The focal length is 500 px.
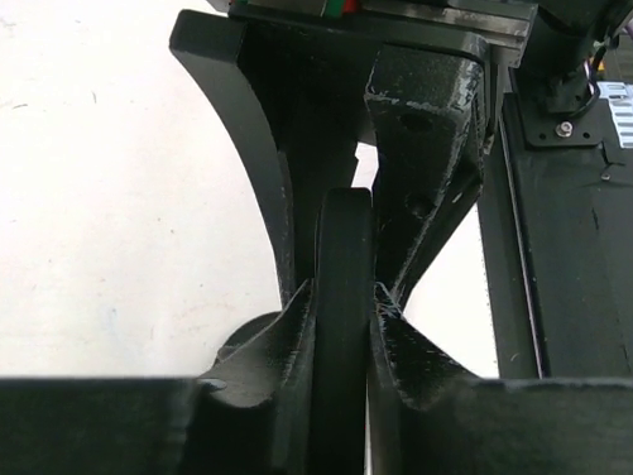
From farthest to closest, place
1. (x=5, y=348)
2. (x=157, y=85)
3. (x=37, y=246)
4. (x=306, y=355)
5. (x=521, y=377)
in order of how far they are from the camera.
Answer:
1. (x=157, y=85)
2. (x=37, y=246)
3. (x=5, y=348)
4. (x=521, y=377)
5. (x=306, y=355)

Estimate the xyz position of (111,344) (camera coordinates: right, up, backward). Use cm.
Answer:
(-15.8, -8.2, -39.3)

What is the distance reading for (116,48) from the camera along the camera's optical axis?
1.611 feet

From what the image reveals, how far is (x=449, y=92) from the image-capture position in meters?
0.10

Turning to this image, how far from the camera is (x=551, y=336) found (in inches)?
14.80

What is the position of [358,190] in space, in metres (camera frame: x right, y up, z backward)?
(0.011, 0.013, -0.135)

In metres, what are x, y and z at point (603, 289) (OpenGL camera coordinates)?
(0.232, -0.042, -0.385)

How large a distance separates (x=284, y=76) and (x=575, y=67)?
398 millimetres

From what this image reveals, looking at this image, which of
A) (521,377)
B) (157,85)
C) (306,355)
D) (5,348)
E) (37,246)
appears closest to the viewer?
(306,355)

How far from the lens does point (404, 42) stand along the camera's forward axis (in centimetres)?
10.7

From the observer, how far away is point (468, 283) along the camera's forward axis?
39.7 cm

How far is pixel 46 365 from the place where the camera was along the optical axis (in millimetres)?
389

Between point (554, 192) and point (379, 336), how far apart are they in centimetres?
37.8

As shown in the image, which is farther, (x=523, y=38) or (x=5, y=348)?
(x=5, y=348)

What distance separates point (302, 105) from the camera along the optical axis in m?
0.15

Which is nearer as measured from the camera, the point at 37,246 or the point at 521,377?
the point at 521,377

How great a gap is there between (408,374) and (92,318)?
37.5 centimetres

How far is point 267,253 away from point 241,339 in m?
0.07

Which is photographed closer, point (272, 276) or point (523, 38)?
point (523, 38)

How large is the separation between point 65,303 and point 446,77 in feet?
1.27

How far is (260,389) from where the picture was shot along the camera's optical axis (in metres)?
0.07

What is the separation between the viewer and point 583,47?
15.69 inches

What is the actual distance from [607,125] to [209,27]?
0.43 meters
